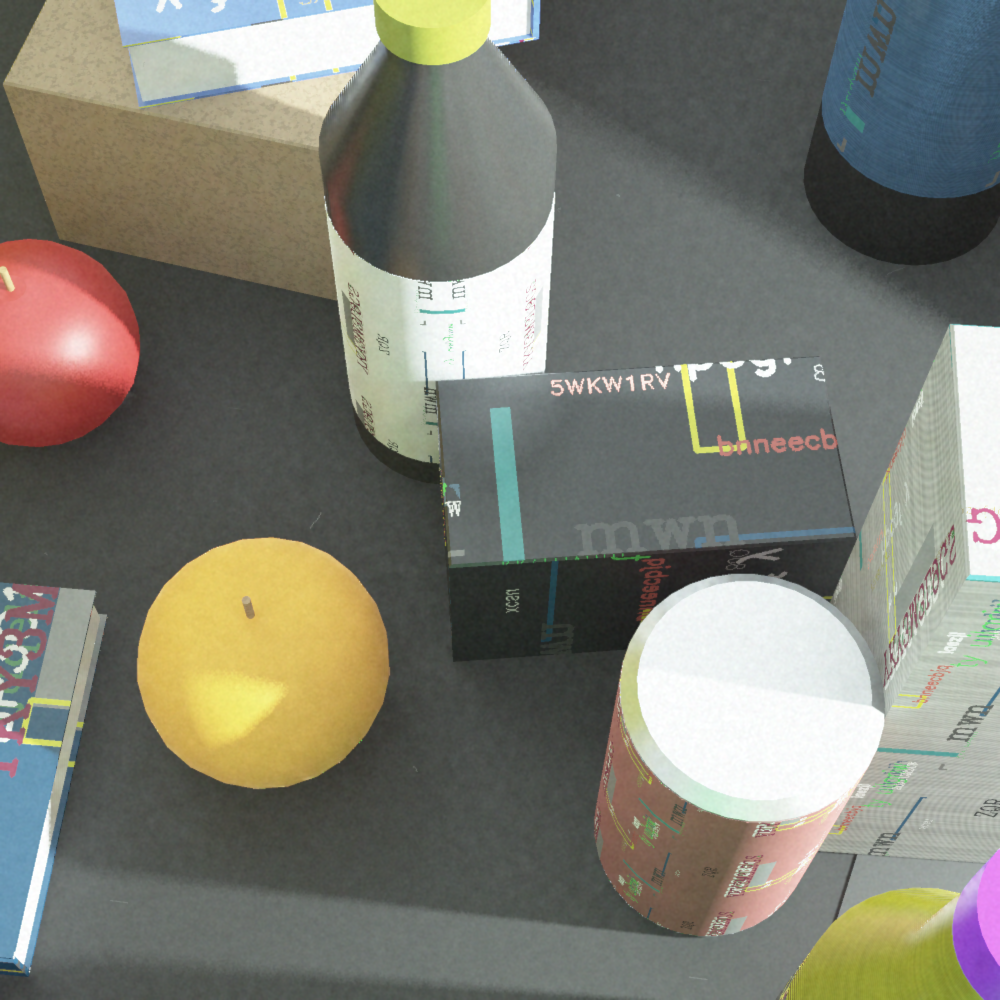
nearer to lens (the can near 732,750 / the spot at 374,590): The can near 732,750
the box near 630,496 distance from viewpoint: 50.2 cm
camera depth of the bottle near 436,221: 45.9 cm
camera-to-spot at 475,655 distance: 55.0 cm
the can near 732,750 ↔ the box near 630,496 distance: 11.0 cm
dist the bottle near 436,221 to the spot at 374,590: 15.2 cm
